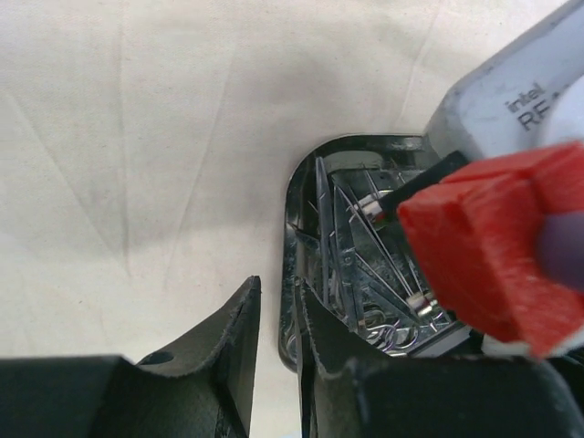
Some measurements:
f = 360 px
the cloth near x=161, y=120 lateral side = Left
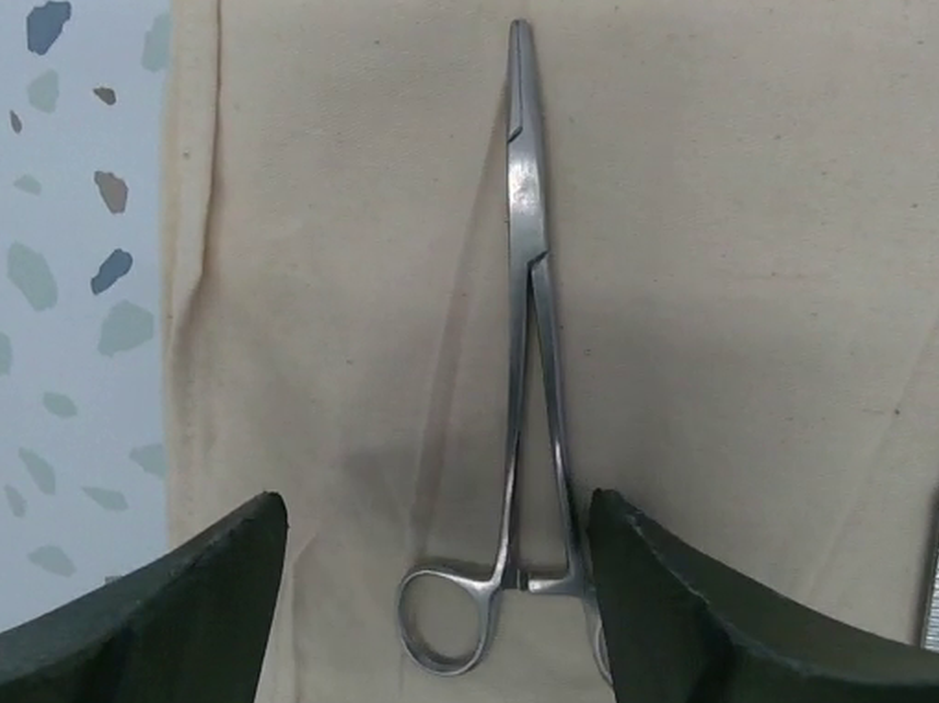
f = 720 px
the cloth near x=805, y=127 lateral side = Right
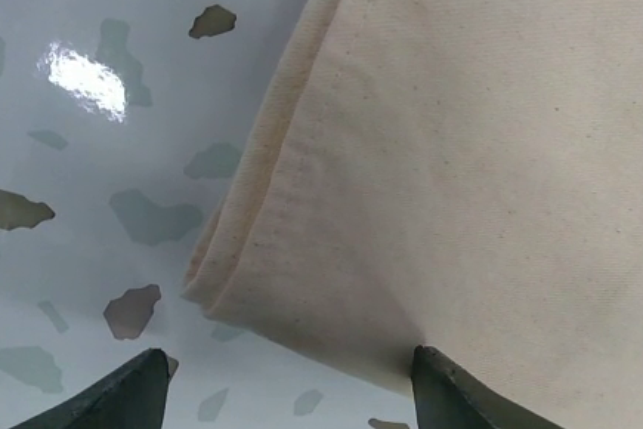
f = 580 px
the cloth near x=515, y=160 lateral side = Right
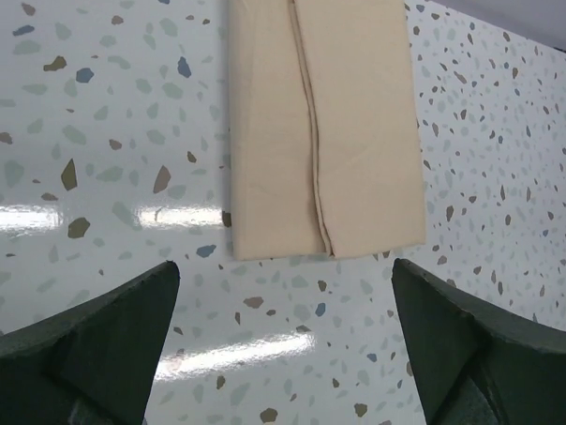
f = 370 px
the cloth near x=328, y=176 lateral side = Right
